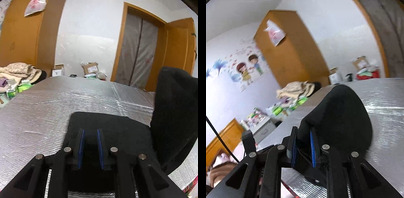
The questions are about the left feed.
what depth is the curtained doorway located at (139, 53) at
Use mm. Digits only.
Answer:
1539
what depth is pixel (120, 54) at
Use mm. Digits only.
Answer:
1317
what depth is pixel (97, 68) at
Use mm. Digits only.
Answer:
1424
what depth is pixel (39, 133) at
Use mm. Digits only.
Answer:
191
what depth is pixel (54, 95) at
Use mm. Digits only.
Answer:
375
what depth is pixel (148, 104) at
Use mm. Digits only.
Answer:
478
